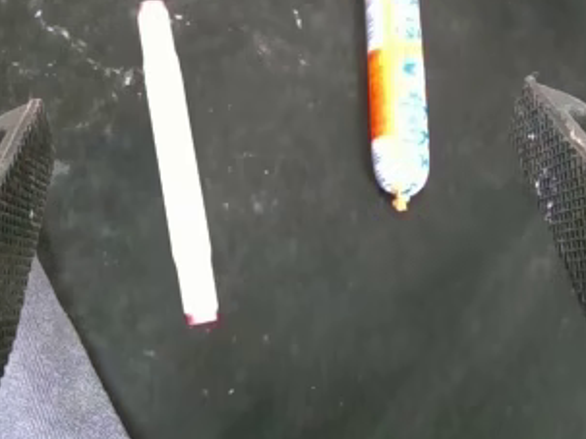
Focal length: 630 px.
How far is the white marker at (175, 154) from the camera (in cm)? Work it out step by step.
Real size ~ 15.6 cm
Endpoints: (149, 0), (204, 322)
Size in pixels = sqrt((204 - 149)**2 + (322 - 0)**2) = 327 px
Depth = focal length * real size / size in pixels = 630 * 15.6 / 327 = 30.1 cm
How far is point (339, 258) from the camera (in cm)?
30.2
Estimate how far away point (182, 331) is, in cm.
26.9
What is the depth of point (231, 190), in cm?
29.7
